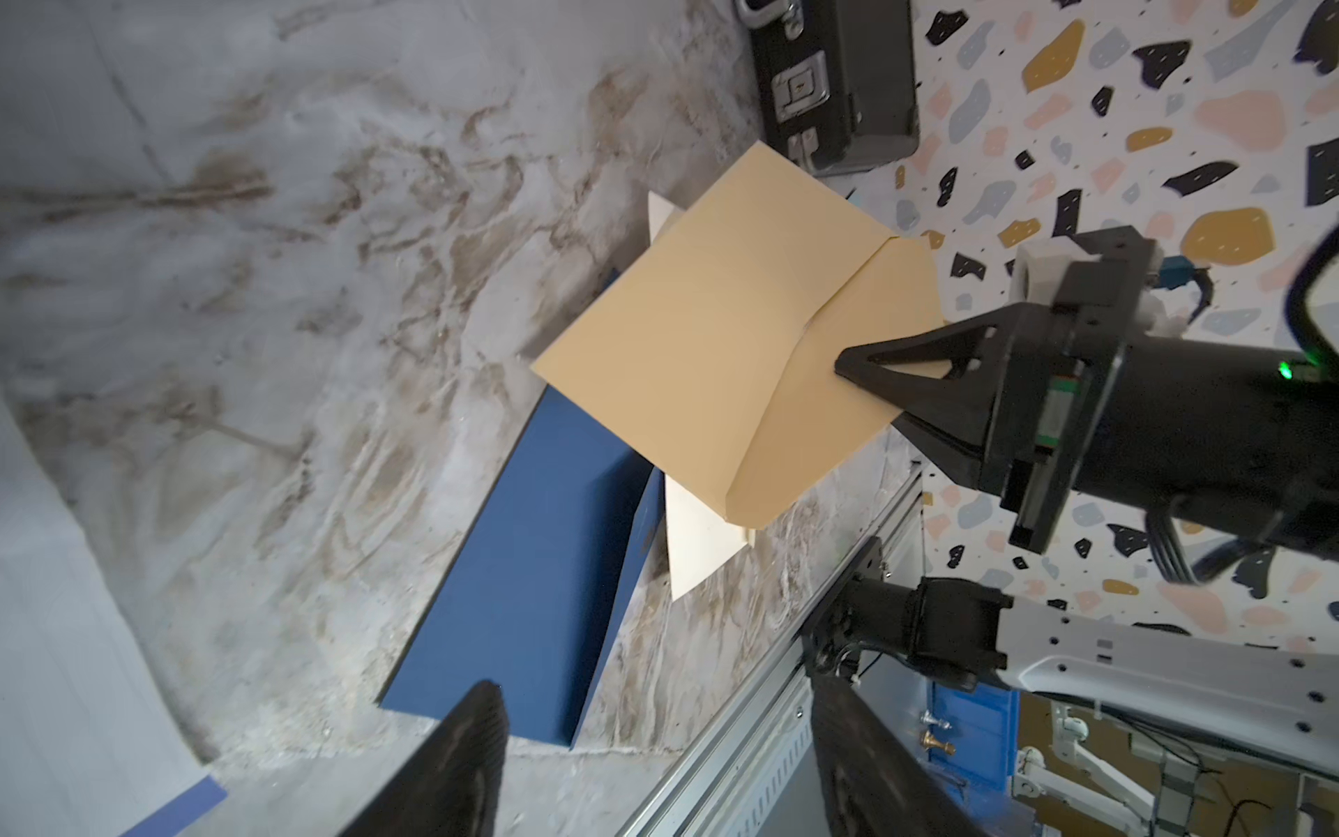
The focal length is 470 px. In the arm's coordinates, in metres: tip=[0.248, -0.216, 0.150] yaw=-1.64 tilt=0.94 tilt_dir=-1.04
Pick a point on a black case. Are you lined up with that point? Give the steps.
Black case: at (853, 132)
Going straight down, the gripper lands at: (403, 572)
Offset right in the picture ≈ 0.271 m
Offset up in the picture ≈ 0.254 m
Picture right, in the arm's axes = (cos(yaw), sin(yaw)) = (cos(-1.64), sin(-1.64)) = (-0.069, -0.998)
Picture up, in the arm's axes = (-sin(yaw), cos(yaw)) = (0.998, -0.069)
Move = offset right × picture right + offset up × picture up = 0.271 × (-0.069, -0.998) + 0.254 × (0.998, -0.069) = (0.235, -0.288) m
New position = tip + move = (0.248, -0.216) + (0.235, -0.288) = (0.483, -0.504) m
Distance to move = √(0.235² + (-0.288)²) = 0.372 m
Lined up (within 0.02 m)? 0.372 ≥ 0.02, so no
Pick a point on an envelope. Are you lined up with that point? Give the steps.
Envelope: at (694, 358)
Going straight down, the gripper lands at: (403, 572)
Offset right in the picture ≈ 0.109 m
Offset up in the picture ≈ 0.085 m
Picture right, in the arm's axes = (cos(yaw), sin(yaw)) = (cos(-1.64), sin(-1.64)) = (-0.069, -0.998)
Picture up, in the arm's axes = (-sin(yaw), cos(yaw)) = (0.998, -0.069)
Move = offset right × picture right + offset up × picture up = 0.109 × (-0.069, -0.998) + 0.085 × (0.998, -0.069) = (0.077, -0.115) m
New position = tip + move = (0.248, -0.216) + (0.077, -0.115) = (0.325, -0.331) m
Distance to move = √(0.077² + (-0.115)²) = 0.138 m
Lined up (within 0.02 m)? 0.138 ≥ 0.02, so no
